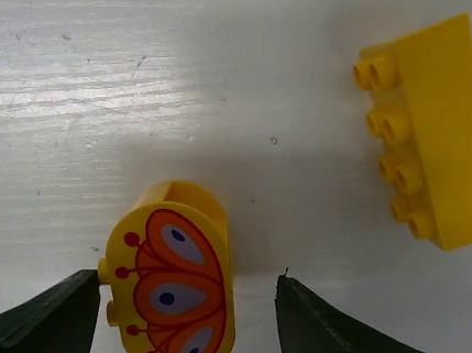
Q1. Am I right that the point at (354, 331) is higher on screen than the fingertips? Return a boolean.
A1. false

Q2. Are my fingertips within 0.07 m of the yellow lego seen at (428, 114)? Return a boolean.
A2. false

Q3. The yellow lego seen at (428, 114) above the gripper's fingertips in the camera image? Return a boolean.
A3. true

